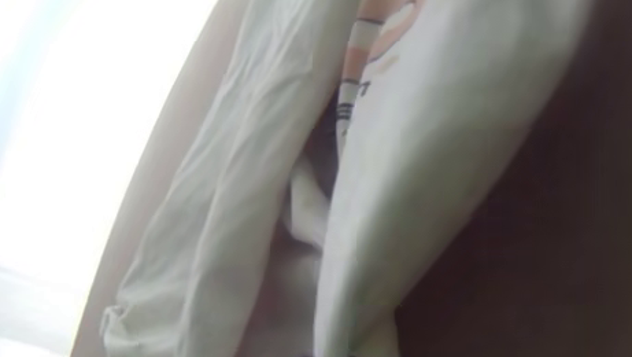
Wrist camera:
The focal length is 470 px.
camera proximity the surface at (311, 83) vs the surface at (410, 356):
surface at (410, 356)
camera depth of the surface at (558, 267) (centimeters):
13
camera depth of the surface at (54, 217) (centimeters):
54
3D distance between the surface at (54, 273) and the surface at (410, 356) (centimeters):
54
